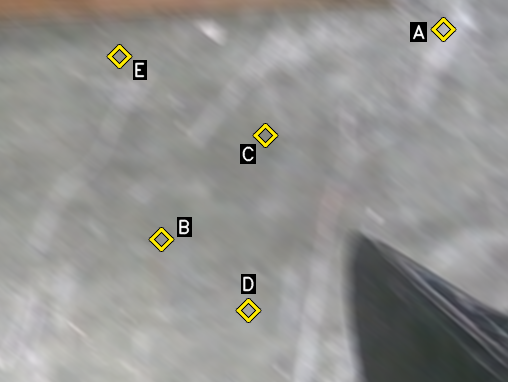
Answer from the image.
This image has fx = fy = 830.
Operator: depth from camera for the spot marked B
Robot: Roughly 0.425 meters from the viewpoint.
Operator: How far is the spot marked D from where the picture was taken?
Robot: The spot marked D sits about 0.419 meters away.
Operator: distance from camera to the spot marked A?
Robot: Around 0.487 meters.
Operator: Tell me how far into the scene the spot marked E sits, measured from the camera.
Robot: Depth: 0.455 meters.
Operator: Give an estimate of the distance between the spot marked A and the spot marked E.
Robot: My estimate is 0.187 meters.
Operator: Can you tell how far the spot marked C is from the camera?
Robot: Looks like 0.451 meters.
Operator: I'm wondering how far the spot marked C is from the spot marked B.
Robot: It comes to 0.081 meters.
